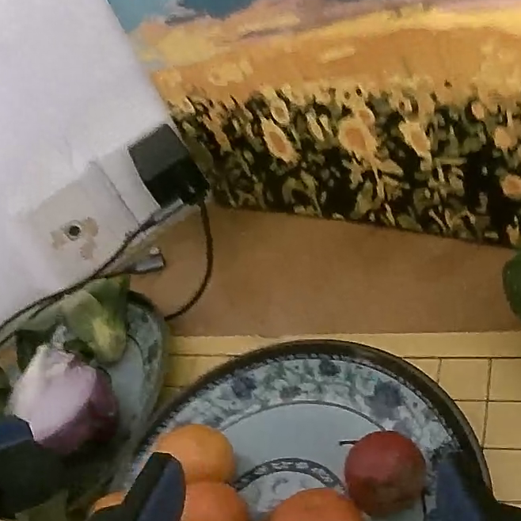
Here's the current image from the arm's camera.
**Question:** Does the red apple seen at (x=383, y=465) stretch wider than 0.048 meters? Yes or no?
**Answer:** no

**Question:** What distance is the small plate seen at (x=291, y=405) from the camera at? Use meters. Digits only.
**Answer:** 0.228

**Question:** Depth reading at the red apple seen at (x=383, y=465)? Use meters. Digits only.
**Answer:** 0.163

